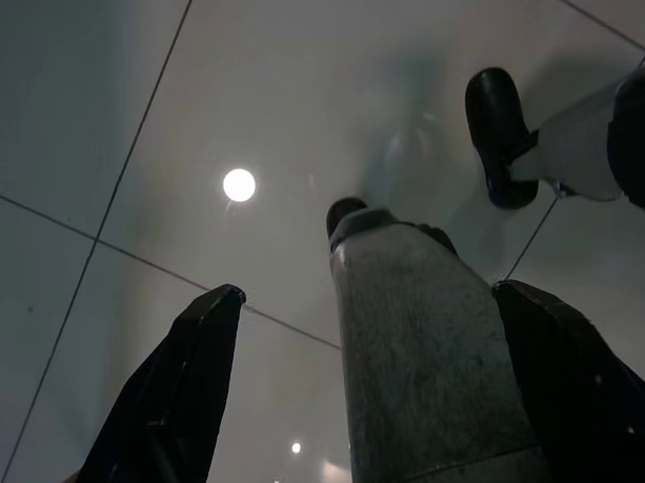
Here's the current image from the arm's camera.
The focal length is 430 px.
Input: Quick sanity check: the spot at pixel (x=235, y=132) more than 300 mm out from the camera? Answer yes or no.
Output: yes
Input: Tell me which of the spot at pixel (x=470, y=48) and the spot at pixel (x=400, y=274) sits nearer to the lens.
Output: the spot at pixel (x=400, y=274)
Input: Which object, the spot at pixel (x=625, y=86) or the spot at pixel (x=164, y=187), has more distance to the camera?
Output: the spot at pixel (x=164, y=187)
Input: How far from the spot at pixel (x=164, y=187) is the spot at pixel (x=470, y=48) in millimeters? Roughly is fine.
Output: 479 mm
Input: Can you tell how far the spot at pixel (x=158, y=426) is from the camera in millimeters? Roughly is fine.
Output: 68 mm
